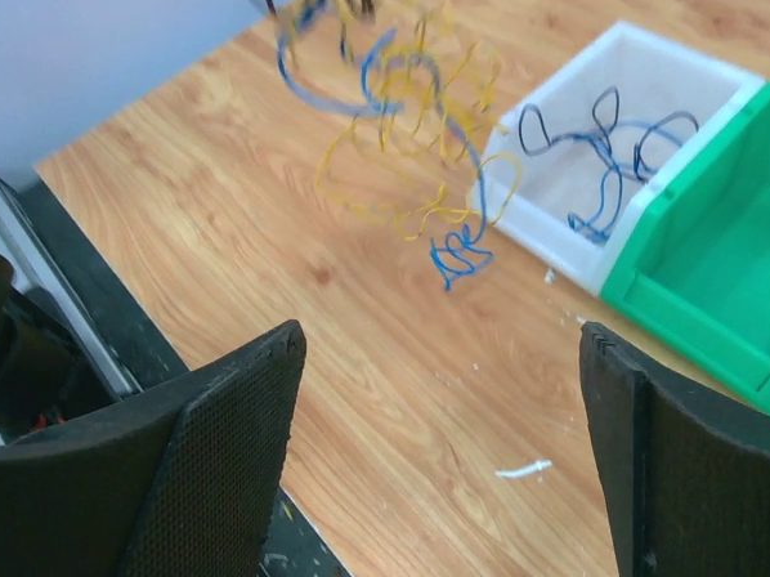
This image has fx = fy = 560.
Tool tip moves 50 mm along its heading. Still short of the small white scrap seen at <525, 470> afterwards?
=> no
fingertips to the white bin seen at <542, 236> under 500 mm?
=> yes
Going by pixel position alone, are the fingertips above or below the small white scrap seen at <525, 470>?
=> above
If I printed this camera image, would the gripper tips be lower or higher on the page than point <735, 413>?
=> higher
